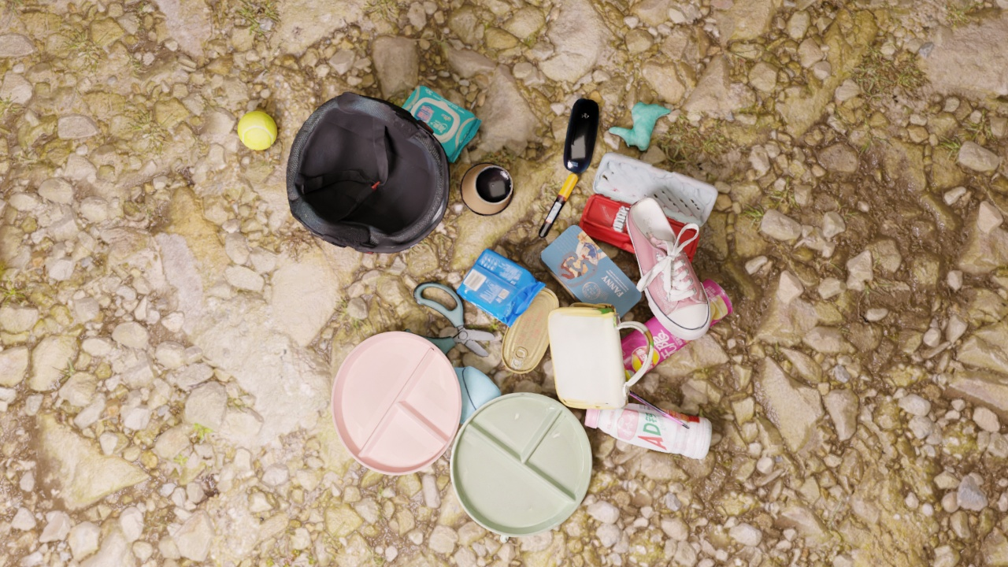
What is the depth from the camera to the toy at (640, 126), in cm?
125.5
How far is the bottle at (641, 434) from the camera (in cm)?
116.8
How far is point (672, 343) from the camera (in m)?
1.15
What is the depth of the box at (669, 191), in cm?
121.8
